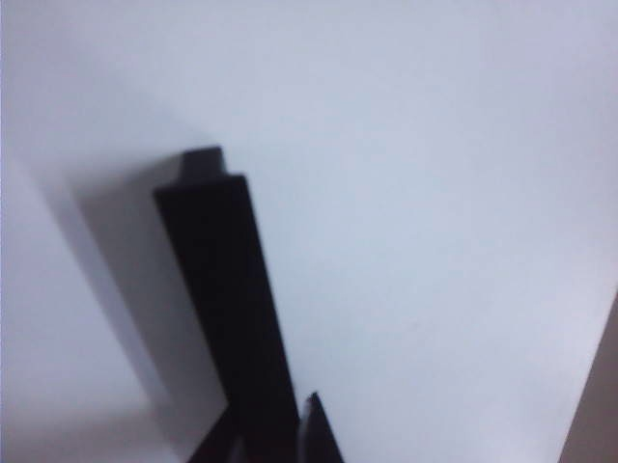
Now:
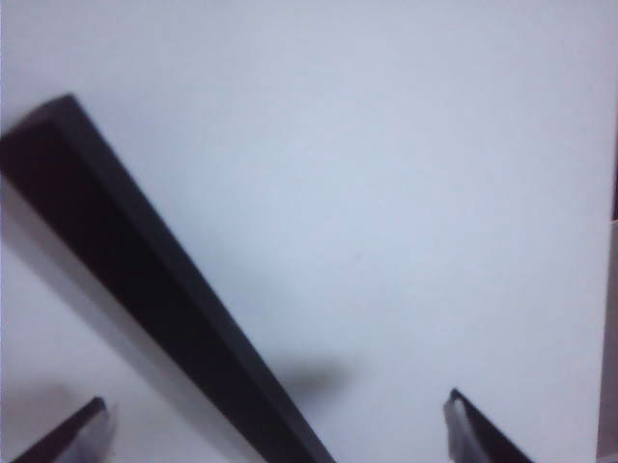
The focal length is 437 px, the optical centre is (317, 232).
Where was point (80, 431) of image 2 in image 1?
on the gripper
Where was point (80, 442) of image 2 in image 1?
on the gripper
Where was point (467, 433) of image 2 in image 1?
on the gripper
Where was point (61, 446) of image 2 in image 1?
on the gripper
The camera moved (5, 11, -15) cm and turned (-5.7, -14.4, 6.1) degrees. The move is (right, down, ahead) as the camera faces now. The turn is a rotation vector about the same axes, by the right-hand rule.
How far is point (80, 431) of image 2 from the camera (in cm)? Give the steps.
In image 1: it moves with the camera, so can't triangulate
Depth by eye ≈ 8.2 cm
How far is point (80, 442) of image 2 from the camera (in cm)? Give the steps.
In image 1: it moves with the camera, so can't triangulate
Depth by eye ≈ 8.1 cm
